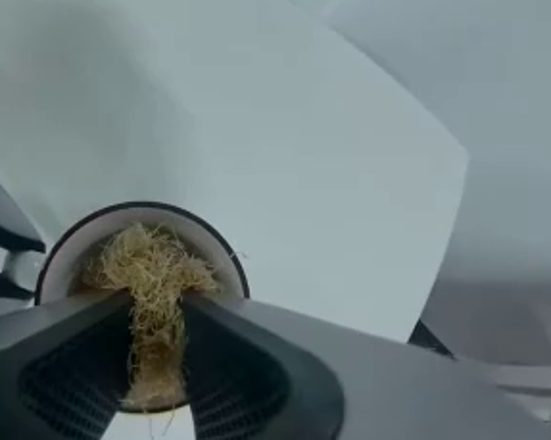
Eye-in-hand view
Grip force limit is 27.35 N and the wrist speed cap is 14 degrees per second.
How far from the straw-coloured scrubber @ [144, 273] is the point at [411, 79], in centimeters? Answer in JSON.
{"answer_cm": 37.8}
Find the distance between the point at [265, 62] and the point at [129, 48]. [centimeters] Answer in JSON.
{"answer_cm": 13.2}
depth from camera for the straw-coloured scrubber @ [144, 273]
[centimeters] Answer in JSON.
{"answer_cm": 10.6}
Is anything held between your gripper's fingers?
Yes, something is held between the fingers.
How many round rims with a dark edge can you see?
Just one
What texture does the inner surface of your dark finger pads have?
The pads have a ribbed, grid-like texture.
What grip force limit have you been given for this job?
The grip force limit is 27.35 N.
